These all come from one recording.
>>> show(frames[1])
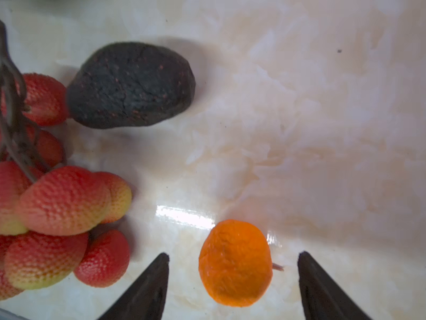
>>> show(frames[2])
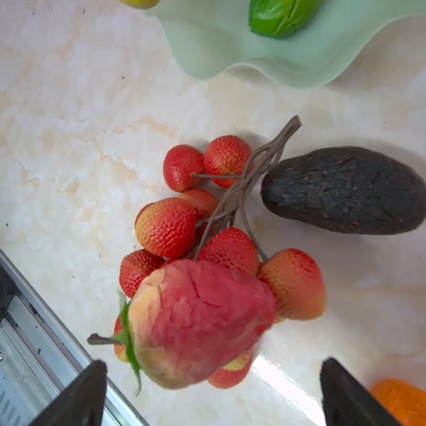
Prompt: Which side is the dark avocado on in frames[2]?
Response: Right.

